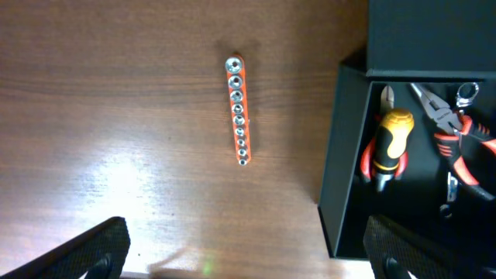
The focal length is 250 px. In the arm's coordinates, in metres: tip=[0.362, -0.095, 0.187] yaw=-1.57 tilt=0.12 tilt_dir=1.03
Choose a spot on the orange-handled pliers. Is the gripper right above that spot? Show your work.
Orange-handled pliers: pixel (459, 127)
Going straight down, the gripper lands at: (266, 102)
Error right in the image ≈ 0.190 m
Error up in the image ≈ -0.013 m
Image right, in the arm's axes = (cos(yaw), sin(yaw)) = (cos(-1.57), sin(-1.57)) = (0.001, -1.000)
Image up, in the arm's axes = (-sin(yaw), cos(yaw)) = (1.000, 0.001)
Move = error right × image right + error up × image up = 0.190 × (0.001, -1.000) + (-0.013) × (1.000, 0.001) = (-0.013, -0.190) m
Target = tip + move = (0.362, -0.095) + (-0.013, -0.190) = (0.349, -0.285) m
Length of the move = √((-0.013)² + (-0.190)²) = 0.190 m
Lined up (within 0.02 m)? 0.190 ≥ 0.02, so no
